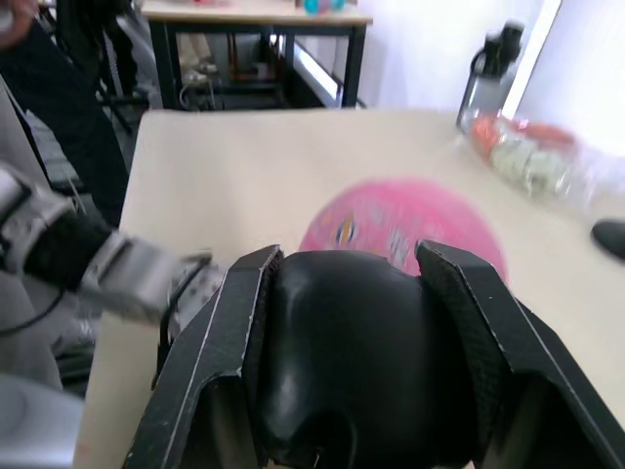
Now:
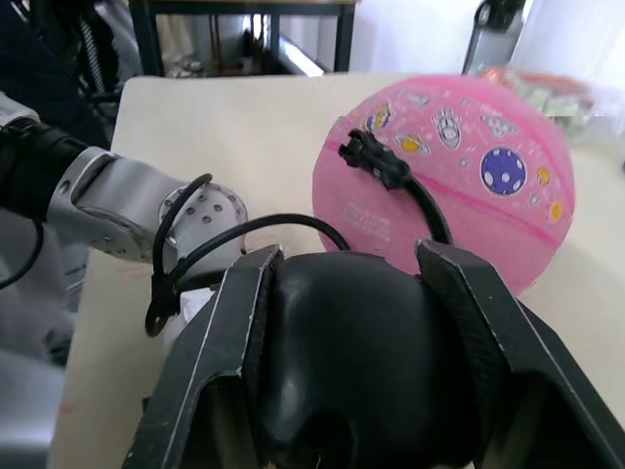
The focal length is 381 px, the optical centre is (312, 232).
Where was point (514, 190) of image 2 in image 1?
hidden
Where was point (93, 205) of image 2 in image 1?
[114, 286]
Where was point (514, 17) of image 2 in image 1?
[507, 67]
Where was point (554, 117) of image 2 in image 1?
[532, 177]
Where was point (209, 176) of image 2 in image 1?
[210, 256]
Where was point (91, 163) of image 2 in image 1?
[113, 249]
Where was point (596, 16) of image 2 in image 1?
[587, 70]
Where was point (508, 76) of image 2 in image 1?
[498, 126]
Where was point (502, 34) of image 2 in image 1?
[496, 82]
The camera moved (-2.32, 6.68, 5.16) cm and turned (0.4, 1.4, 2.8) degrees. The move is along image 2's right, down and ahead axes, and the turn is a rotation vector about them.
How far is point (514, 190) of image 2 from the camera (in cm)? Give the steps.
Same point in image 1: hidden, so can't triangulate
Depth ~ 20.4 cm
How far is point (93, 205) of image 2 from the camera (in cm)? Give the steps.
Same point in image 1: (114, 286)
Lens distortion: small
With the camera's turn undone = (114, 286) rotated by (-0.4, -1.4, -2.8) degrees = (105, 299)
Parallax in y = 299 - 205 = 94 px
Pixels from centre = 299 - 232 = 67 px
Depth = (focal length * move down - pixels from centre * move ahead) / parallax = (381 * 6.68 - 67 * 5.16) / 94 = (2545.08 - 345.72) / 94 = 2199.36 / 94 = 23.4 cm
